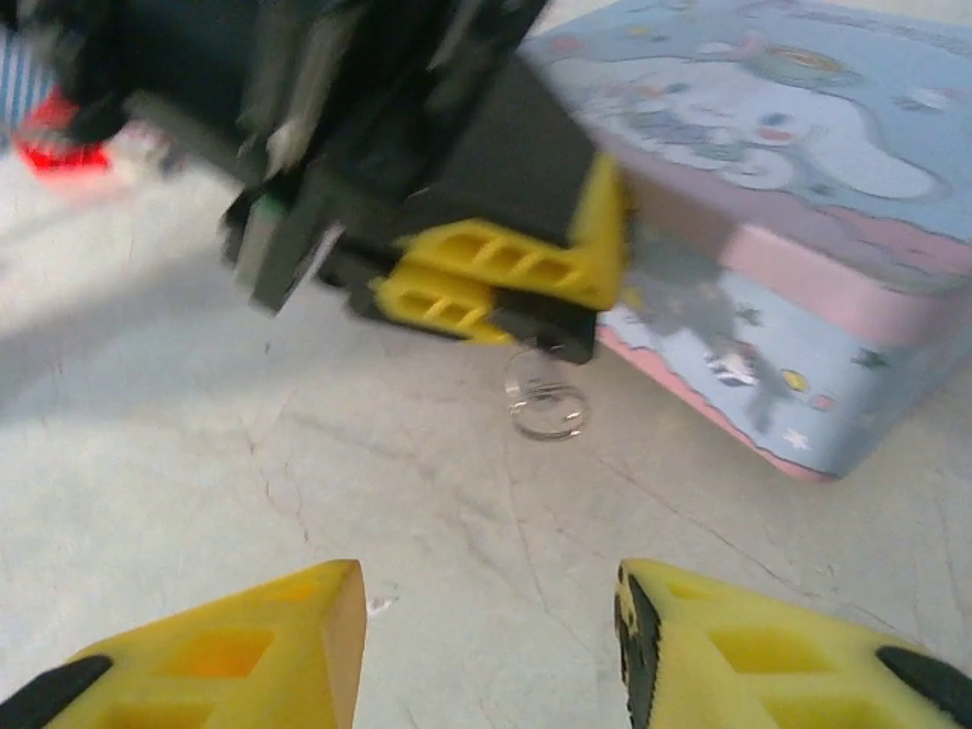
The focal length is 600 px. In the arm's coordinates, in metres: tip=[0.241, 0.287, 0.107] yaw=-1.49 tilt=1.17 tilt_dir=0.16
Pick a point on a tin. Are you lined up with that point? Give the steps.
Tin: pixel (790, 289)
Spot straight below the gripper: (554, 709)
Error right in the image ~ 0.070 m
Error up in the image ~ 0.071 m
Image right, in the arm's axes = (cos(yaw), sin(yaw)) = (cos(-1.49), sin(-1.49)) = (0.081, -0.997)
Image up, in the arm's axes = (-sin(yaw), cos(yaw)) = (0.997, 0.081)
Move = error right * image right + error up * image up = 0.070 * (0.081, -0.997) + 0.071 * (0.997, 0.081) = (0.076, -0.064) m
New position = tip + move = (0.241, 0.287) + (0.076, -0.064) = (0.317, 0.223) m
Distance to move = sqrt(0.076**2 + (-0.064)**2) = 0.099 m
Lined up (within 0.02 m)? 0.099 >= 0.02, so no
